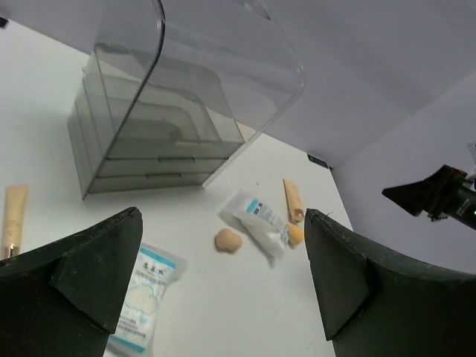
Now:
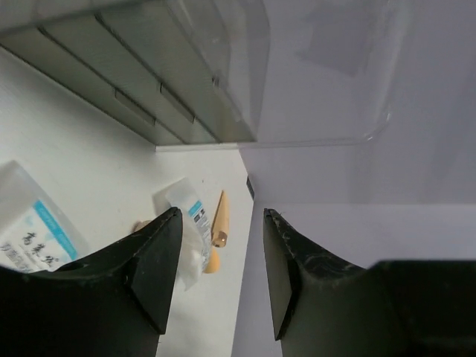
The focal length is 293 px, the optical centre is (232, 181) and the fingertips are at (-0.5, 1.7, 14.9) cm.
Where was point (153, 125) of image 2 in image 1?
[183, 176]
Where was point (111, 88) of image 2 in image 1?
[144, 177]
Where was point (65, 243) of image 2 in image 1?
[166, 262]
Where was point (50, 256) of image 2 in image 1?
[161, 270]
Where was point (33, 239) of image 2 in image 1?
[148, 265]
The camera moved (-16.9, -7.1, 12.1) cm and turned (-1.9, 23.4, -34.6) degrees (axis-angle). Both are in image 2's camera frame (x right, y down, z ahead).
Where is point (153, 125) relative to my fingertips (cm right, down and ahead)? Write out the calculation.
In image 1: (183, 176)
Lens distortion: small
Without the rotation = (183, 176) rotated by (1.9, -23.4, 34.6) degrees = (68, 94)
Shift in x = 68 − 153 = -85 px
Pixels from centre = 68 − 232 = -164 px
Depth = (focal length × move right − pixels from centre × move ahead) ÷ shift = (293 × (-16.9) − (-164) × 12.1) ÷ (-85) = (-4951.7 − (-1984.4)) ÷ (-85) = -2967.3 ÷ (-85) = 34.9 cm
Right of the camera = (x − centre x) × depth ÷ focal length = (153 − 232) × 34.9 ÷ 293 = -9.4 cm
Down from the camera = (y − centre y) × depth ÷ focal length = (125 − 181) × 34.9 ÷ 293 = -6.7 cm
From the fingertips = (right, down, depth) − fingertips = (-9.4, -6.7, 34.9) − (-0.5, 1.7, 14.9) = (-8.9, -8.4, 20.0) cm
Between the fingers? no
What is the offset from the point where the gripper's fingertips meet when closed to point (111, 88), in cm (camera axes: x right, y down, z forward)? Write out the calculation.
In image 1: (144, 177)
Lens distortion: small
Without the rotation = (144, 177) rotated by (1.9, -23.4, 34.6) degrees = (21, 63)
Shift in x = 21 − 111 = -90 px
Pixels from centre = 21 − 232 = -211 px
Depth = (focal length × move right − pixels from centre × move ahead) ÷ shift = (293 × (-16.9) − (-211) × 12.1) ÷ (-90) = (-4951.7 − (-2553.1)) ÷ (-90) = -2398.6 ÷ (-90) = 26.7 cm
Right of the camera = (x − centre x) × depth ÷ focal length = (111 − 232) × 26.7 ÷ 293 = -11.0 cm
Down from the camera = (y − centre y) × depth ÷ focal length = (88 − 181) × 26.7 ÷ 293 = -8.5 cm
From the fingertips = (right, down, depth) − fingertips = (-11.0, -8.5, 26.7) − (-0.5, 1.7, 14.9) = (-10.5, -10.2, 11.8) cm
Between the fingers? no
